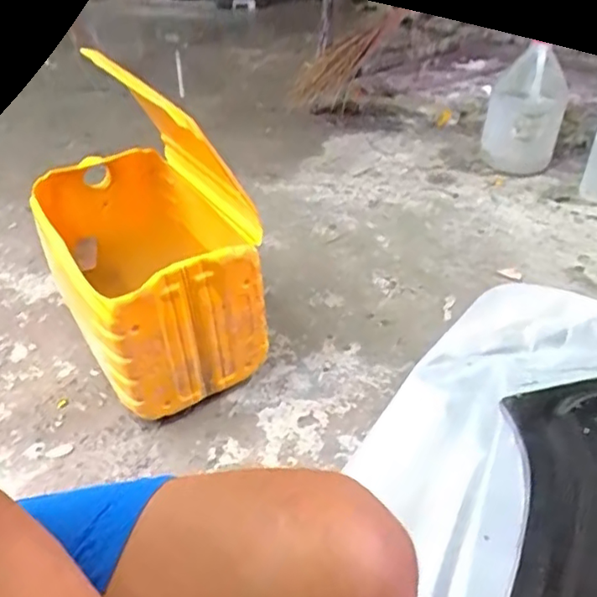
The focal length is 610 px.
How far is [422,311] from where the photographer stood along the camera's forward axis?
1128mm

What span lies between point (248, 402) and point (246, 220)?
27.3 cm

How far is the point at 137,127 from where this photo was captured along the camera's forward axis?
173.5 centimetres

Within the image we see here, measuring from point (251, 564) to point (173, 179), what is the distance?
0.882 meters

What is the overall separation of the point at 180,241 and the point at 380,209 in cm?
54.3

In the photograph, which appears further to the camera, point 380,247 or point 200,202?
point 380,247

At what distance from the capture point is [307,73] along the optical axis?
156.4cm

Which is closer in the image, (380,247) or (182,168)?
(182,168)

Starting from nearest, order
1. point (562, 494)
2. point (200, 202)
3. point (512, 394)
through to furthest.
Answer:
point (562, 494) → point (512, 394) → point (200, 202)

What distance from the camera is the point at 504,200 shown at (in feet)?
4.598

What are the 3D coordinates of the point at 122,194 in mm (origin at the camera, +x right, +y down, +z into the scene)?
(-311, -185, 1087)

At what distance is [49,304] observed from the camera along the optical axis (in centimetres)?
109.8

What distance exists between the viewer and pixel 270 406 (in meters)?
0.909

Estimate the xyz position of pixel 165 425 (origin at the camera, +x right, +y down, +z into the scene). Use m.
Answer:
(-0.191, 0.183, 0.883)

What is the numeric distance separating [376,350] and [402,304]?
0.146 metres

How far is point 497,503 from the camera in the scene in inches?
18.77

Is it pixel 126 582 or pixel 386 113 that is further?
pixel 386 113

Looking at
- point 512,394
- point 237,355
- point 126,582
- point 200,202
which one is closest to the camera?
point 126,582

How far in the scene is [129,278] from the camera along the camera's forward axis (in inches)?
40.77

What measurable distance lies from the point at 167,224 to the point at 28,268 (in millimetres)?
333

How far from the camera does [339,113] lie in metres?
1.614

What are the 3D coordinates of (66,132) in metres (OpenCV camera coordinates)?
(-0.742, -0.533, 1.966)

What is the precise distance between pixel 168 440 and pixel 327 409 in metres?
0.235
